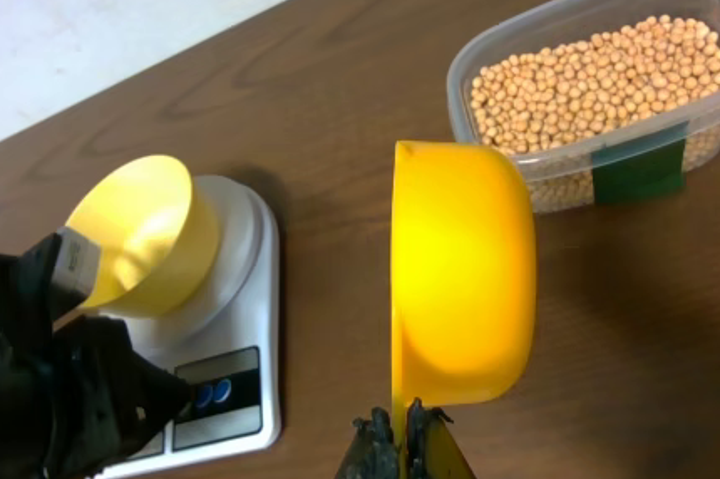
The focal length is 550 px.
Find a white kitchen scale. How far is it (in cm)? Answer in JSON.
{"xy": [211, 340], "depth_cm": 36.4}
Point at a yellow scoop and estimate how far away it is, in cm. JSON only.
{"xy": [464, 245], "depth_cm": 10.3}
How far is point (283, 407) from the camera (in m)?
0.344
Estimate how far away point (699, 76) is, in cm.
28.8
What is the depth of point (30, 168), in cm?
64.2
